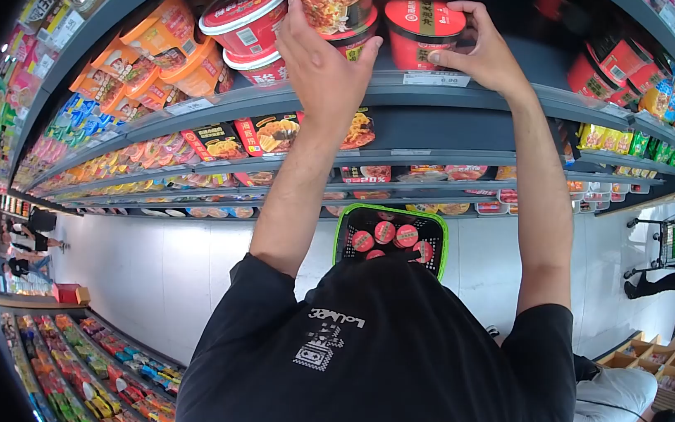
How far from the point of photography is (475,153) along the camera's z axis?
0.65m

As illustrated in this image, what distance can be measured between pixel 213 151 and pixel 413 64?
59.3 cm

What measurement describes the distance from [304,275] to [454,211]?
3.432ft

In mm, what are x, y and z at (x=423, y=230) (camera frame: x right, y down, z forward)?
(441, 104, 1257)

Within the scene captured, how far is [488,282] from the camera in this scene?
4.955 ft

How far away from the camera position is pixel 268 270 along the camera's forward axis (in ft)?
1.08

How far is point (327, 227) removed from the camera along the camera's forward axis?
1556 millimetres

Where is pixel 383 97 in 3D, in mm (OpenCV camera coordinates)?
(89, -228, 467)

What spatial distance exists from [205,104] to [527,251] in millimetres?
587

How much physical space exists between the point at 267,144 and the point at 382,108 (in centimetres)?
31.2

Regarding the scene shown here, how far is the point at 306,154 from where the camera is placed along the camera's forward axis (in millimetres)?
305

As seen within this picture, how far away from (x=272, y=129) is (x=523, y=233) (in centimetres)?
58.7

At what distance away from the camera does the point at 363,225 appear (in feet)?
4.74

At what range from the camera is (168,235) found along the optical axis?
6.175 ft

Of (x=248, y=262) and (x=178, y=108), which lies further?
(x=178, y=108)

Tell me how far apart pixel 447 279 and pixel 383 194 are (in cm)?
75.0

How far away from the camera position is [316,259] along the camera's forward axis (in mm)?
1622

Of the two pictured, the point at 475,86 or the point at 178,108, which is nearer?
the point at 475,86

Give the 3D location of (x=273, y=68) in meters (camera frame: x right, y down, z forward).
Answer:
(-0.097, -0.204, 0.317)

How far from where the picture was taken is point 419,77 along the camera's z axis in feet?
1.02
